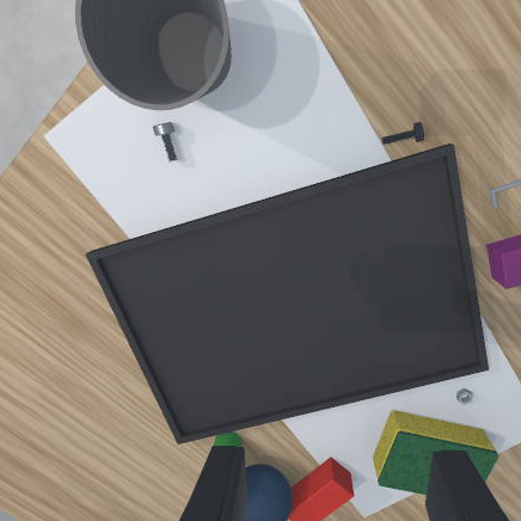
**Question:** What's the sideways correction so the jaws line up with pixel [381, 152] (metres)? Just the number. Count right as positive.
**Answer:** 0.051

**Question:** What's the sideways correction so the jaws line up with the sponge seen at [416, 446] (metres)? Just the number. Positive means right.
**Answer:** 0.095

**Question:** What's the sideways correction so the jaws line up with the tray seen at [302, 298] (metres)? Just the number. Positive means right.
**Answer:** -0.011

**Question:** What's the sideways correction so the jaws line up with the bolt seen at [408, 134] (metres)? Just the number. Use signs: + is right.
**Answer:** 0.068

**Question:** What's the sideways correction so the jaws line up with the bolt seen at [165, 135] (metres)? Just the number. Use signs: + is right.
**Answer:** -0.117

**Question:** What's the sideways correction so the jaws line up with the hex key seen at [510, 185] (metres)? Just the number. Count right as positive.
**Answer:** 0.156

